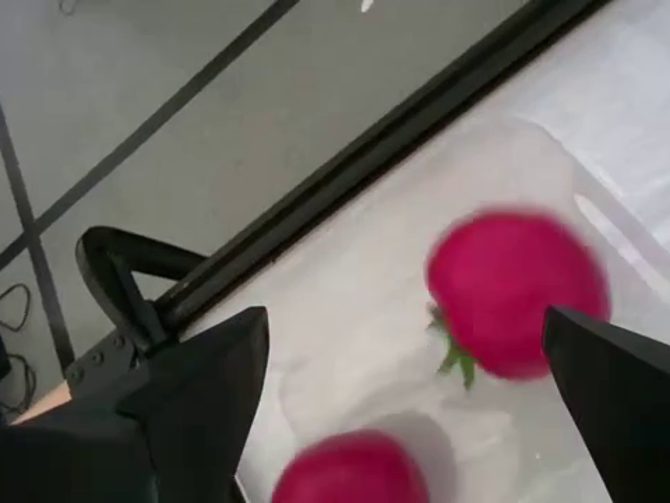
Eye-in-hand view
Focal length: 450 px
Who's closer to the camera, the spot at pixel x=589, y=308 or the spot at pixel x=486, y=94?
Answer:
spot at pixel x=589, y=308
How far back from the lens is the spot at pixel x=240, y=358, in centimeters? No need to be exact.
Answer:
9
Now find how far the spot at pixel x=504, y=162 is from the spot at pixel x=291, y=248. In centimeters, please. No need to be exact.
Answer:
14
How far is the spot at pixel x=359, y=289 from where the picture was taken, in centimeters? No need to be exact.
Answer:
27
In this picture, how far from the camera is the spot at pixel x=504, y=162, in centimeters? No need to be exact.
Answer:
25
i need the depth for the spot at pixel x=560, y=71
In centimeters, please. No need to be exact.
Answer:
25
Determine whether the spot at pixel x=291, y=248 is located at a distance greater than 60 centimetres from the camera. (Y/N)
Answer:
N
